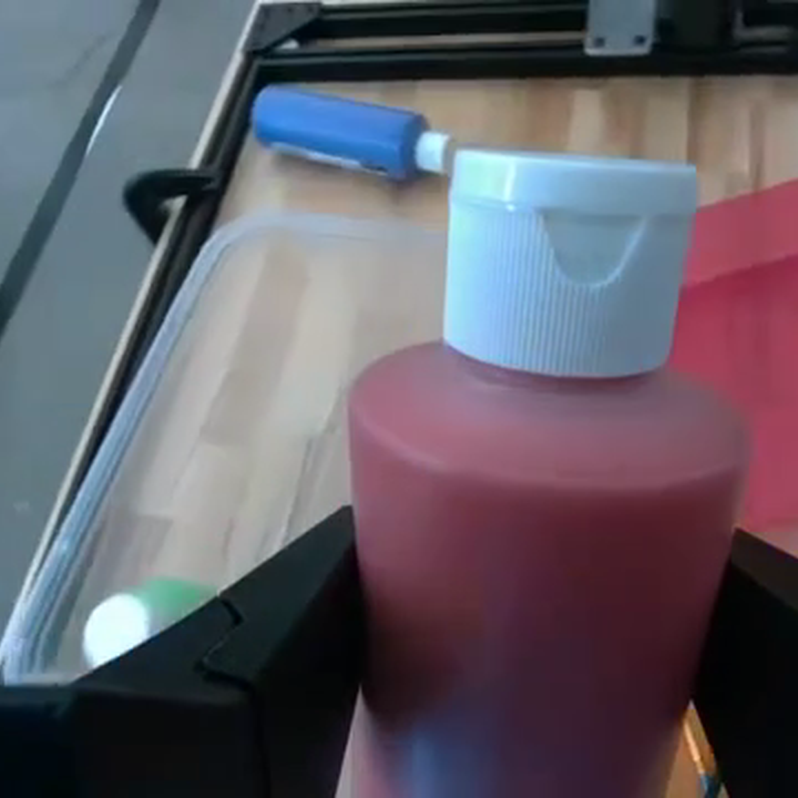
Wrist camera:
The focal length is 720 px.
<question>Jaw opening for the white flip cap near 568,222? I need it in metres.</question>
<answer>0.026</answer>
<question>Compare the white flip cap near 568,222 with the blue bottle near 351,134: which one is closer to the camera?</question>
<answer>white flip cap</answer>
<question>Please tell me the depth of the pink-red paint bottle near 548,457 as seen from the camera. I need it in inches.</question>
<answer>2.8</answer>
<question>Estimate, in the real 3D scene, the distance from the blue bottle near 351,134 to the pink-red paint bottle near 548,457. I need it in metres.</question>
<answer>0.514</answer>
